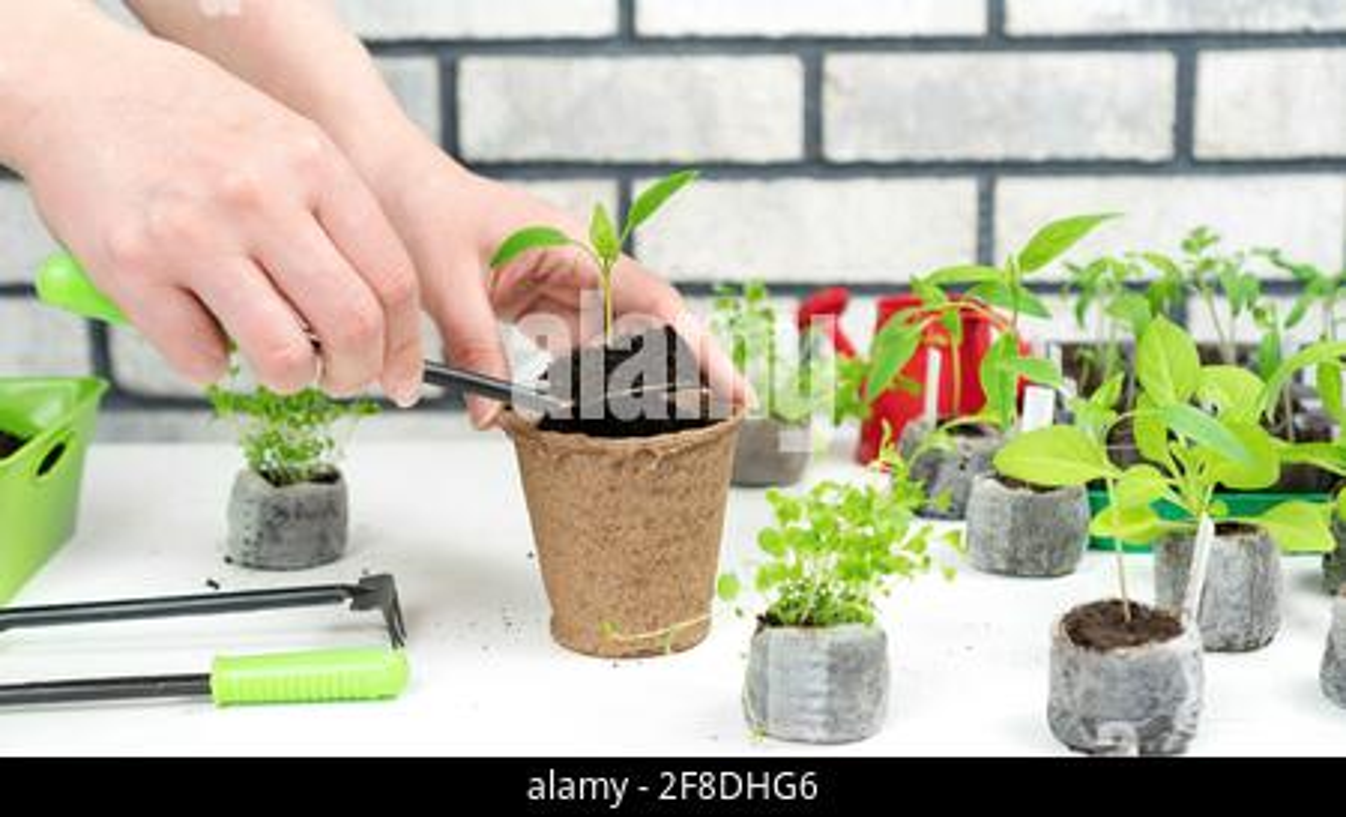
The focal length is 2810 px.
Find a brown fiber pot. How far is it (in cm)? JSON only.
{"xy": [626, 534], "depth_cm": 96.9}
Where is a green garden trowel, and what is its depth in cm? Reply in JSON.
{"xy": [97, 306], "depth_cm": 96.7}
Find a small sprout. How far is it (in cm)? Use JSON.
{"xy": [599, 237], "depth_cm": 98.6}
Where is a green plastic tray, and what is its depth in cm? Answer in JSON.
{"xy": [1174, 510], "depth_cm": 106.9}
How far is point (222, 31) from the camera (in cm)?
111.5
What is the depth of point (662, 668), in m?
0.977
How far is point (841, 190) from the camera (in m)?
1.320
